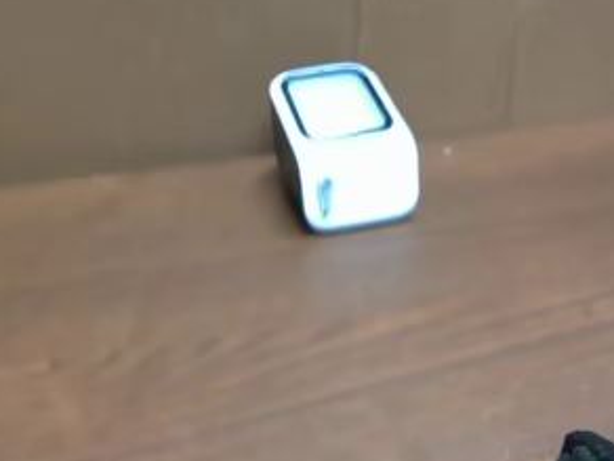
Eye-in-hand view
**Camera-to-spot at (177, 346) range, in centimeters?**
41.4 cm.

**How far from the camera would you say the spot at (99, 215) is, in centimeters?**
Estimated at 55.2 cm.

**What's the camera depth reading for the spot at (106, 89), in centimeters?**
That's 59.9 cm.

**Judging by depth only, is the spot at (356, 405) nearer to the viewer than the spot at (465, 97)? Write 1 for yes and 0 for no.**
1

